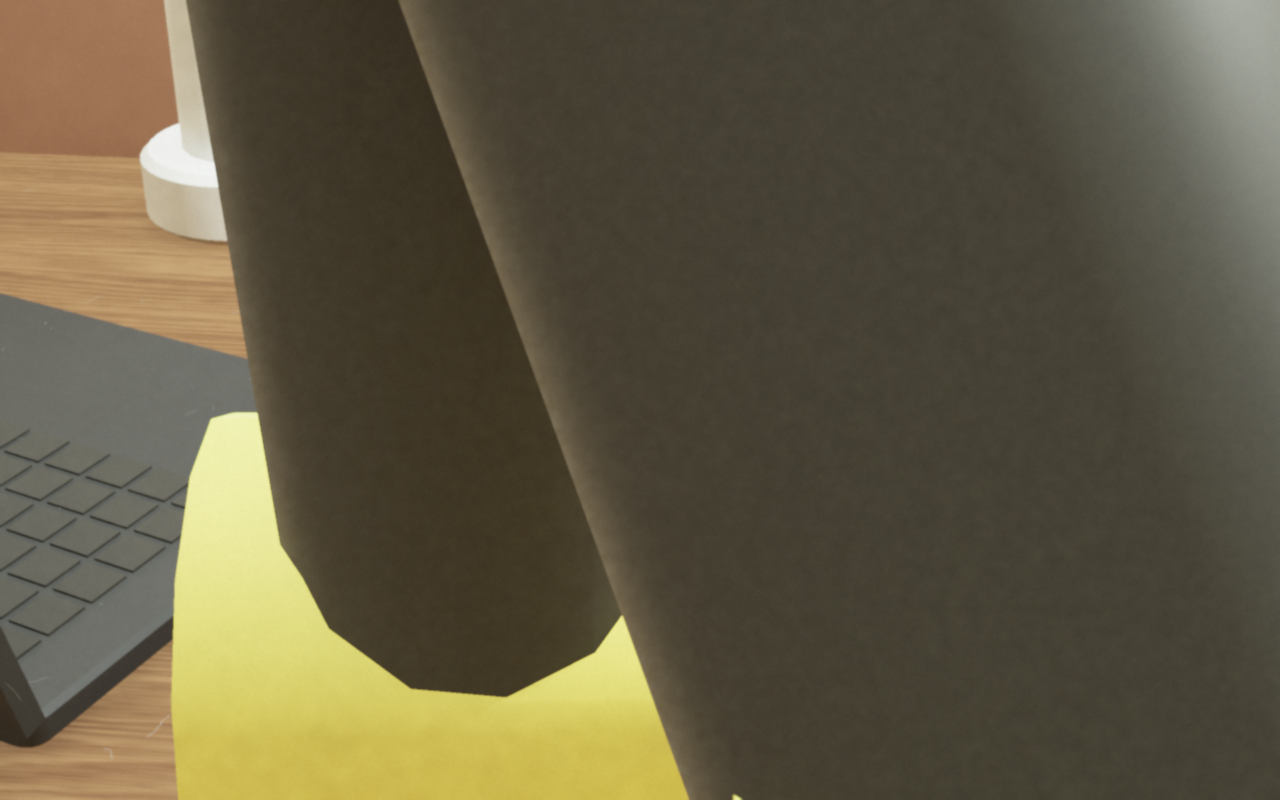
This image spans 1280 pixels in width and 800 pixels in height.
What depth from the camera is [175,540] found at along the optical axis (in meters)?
0.56

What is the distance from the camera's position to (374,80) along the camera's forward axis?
220 millimetres

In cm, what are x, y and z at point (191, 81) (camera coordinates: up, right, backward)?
(14.8, -20.9, -78.8)

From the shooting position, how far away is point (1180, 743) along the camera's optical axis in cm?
11.8

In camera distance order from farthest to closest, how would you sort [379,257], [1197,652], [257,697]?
[257,697]
[379,257]
[1197,652]

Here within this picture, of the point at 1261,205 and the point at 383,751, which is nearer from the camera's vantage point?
the point at 1261,205

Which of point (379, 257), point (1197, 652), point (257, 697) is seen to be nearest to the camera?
point (1197, 652)

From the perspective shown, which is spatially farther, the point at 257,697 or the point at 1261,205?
the point at 257,697

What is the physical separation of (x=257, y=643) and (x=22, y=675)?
0.20 m

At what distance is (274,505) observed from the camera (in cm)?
30.4

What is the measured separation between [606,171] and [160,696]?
41.8 centimetres

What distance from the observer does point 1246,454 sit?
0.12m

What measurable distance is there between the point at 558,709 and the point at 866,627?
18.9 centimetres

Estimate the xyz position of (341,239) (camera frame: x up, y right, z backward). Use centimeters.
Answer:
(2.3, -4.2, -24.0)

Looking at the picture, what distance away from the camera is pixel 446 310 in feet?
0.81

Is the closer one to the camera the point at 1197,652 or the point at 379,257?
the point at 1197,652

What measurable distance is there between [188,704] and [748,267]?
20.9cm

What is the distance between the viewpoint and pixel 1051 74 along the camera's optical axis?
12.2cm

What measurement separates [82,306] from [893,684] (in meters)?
0.68

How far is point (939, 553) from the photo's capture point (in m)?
0.12

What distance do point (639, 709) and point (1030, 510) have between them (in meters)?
0.20

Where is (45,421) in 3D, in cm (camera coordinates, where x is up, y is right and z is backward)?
(-0.8, -22.2, -63.1)

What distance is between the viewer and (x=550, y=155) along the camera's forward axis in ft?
0.45
